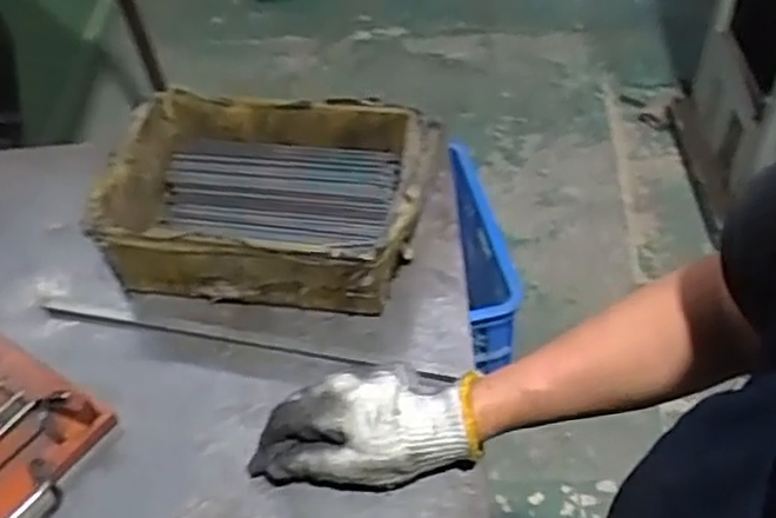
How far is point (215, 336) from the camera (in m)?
0.617
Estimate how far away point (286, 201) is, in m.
0.623
